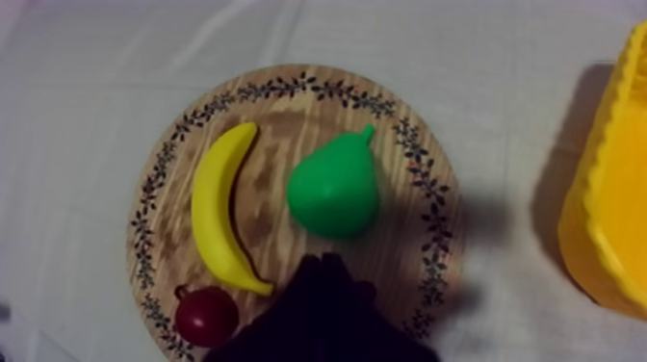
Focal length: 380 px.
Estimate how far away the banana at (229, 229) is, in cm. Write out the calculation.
Real size ≈ 12.6 cm
Edge pixels: (220, 136), (235, 288)
Size in the image = √((235 - 220)² + (288 - 136)²) = 153 px
Distance from the camera = focal length × real size / size in the image = 380 × 12.6 / 153 = 31.3 cm
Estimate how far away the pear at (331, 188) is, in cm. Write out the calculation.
Real size ≈ 7.1 cm
Edge pixels: (328, 141), (335, 238)
Size in the image = √((335 - 328)² + (238 - 141)²) = 97 px
Distance from the camera = focal length × real size / size in the image = 380 × 7.1 / 97 = 27.8 cm
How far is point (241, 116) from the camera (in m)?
0.34
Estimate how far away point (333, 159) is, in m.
0.27
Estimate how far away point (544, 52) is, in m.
0.31
